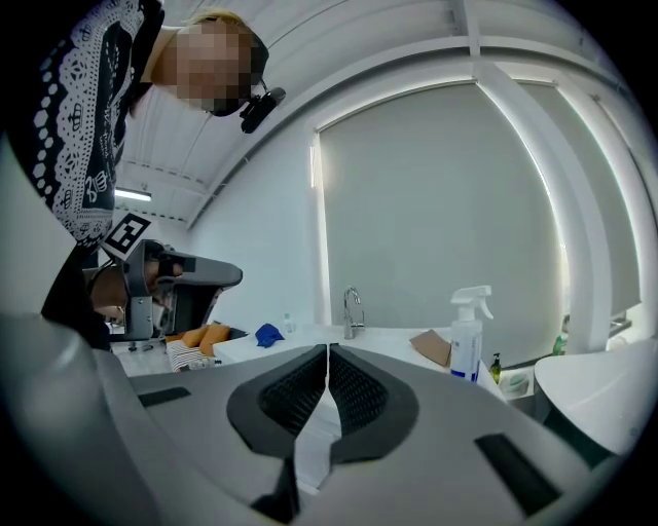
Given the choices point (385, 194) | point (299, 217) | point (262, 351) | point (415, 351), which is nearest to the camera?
point (415, 351)

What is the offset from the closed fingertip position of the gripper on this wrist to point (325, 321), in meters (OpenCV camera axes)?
(-0.016, 0.294, 0.880)

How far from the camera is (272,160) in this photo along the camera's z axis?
1281 mm

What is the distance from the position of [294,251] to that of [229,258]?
1.030m

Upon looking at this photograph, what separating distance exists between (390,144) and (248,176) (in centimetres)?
152.5

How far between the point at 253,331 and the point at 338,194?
134.5cm

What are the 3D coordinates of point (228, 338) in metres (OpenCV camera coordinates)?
(-1.012, 0.706, 1.316)

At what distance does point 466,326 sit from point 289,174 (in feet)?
4.600

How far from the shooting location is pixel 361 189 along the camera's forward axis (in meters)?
0.963

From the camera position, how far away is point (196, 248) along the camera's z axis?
94.72 inches

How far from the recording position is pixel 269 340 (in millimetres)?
696

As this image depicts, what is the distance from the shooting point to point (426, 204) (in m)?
0.750

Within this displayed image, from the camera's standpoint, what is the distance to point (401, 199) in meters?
0.825

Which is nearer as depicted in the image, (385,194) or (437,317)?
(437,317)

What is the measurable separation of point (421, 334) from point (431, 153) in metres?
1.041

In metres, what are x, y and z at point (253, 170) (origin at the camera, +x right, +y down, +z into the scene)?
(-0.856, -1.124, 1.465)

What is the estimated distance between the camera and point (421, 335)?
53.8cm

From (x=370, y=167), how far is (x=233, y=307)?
178.2 centimetres

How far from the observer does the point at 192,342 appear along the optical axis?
4.461 feet

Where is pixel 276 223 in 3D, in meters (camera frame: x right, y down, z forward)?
(-0.420, -0.361, 1.157)

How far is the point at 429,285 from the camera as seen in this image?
0.732m

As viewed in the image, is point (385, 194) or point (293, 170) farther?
point (293, 170)

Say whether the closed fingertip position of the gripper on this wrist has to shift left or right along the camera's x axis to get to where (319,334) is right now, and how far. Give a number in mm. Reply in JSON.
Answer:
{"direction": "left", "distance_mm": 46}

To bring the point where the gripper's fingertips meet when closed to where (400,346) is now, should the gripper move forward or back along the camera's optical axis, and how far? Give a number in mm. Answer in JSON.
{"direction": "forward", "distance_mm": 441}

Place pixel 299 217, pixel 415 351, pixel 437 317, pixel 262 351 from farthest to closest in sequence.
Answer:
pixel 299 217
pixel 437 317
pixel 262 351
pixel 415 351

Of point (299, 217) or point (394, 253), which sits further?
point (299, 217)

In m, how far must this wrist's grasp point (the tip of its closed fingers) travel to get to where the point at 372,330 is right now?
0.676
